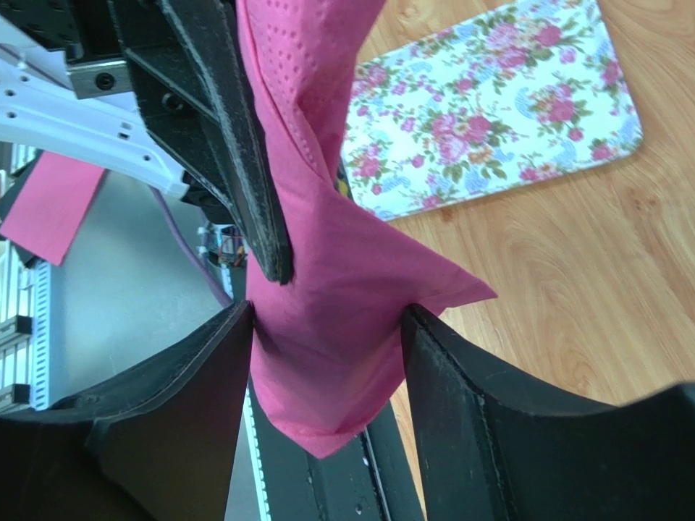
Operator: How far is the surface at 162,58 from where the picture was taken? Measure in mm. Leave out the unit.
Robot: 128
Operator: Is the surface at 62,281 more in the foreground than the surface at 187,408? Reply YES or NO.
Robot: NO
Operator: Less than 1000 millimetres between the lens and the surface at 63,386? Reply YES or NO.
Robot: YES
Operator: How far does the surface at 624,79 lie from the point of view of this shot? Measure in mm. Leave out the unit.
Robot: 452
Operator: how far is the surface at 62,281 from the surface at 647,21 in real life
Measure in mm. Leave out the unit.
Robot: 836
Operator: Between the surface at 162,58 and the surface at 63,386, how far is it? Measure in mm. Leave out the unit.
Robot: 687
